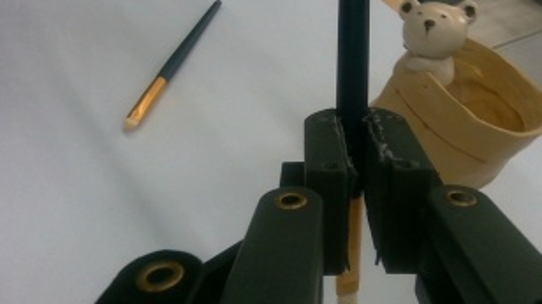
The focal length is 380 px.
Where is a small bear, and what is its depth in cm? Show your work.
Position in the image: (437, 20)
Endpoints: (420, 71), (441, 4)
Size in pixels = √((441 - 420)² + (71 - 4)²) = 70 px
True size ≈ 2.9 cm
Depth = focal length × true size / size in pixels = 380 × 2.9 / 70 = 15.7 cm
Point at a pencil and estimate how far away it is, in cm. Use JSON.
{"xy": [148, 97], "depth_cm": 20.9}
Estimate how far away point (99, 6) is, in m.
0.26
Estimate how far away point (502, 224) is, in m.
0.07
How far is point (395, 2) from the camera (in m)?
0.45
